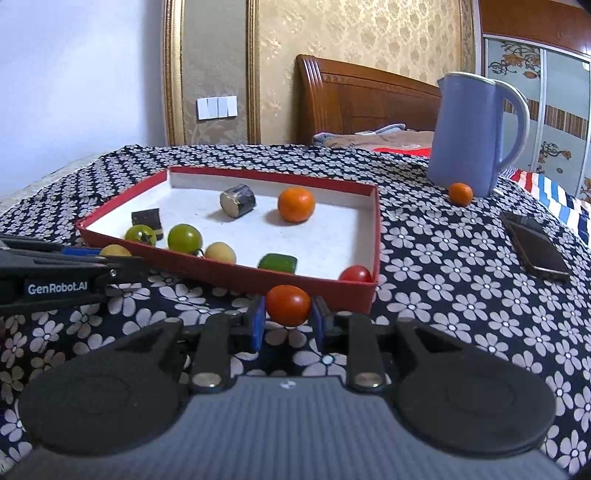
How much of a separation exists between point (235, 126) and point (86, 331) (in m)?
1.114

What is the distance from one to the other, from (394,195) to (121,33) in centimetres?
118.1

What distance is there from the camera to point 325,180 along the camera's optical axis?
35.0 cm

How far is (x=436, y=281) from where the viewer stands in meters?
0.228

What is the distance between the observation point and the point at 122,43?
2.522ft

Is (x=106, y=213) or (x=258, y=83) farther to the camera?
(x=258, y=83)

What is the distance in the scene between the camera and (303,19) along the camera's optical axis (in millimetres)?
1090

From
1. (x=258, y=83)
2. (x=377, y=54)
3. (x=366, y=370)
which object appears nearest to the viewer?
(x=366, y=370)

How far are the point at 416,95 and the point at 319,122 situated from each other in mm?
974

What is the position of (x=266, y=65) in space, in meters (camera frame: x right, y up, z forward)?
(-0.097, 0.786, 1.113)

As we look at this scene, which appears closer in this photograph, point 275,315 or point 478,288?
point 275,315

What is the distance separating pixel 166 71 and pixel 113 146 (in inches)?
14.89

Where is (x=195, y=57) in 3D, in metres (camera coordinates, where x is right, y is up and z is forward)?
(-0.369, 0.712, 0.903)

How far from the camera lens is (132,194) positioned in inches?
13.51

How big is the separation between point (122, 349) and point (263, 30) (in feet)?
4.494

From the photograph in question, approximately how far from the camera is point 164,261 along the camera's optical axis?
0.735ft

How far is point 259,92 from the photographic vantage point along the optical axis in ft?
3.632

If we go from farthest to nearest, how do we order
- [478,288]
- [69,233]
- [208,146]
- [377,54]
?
[377,54]
[208,146]
[69,233]
[478,288]

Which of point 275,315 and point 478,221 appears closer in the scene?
point 275,315

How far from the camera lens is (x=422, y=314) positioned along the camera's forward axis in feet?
0.618

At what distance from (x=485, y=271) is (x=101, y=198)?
0.565 m

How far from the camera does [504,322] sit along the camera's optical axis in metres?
0.170

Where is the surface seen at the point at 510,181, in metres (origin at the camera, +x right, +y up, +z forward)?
(0.584, 0.137, 0.536)
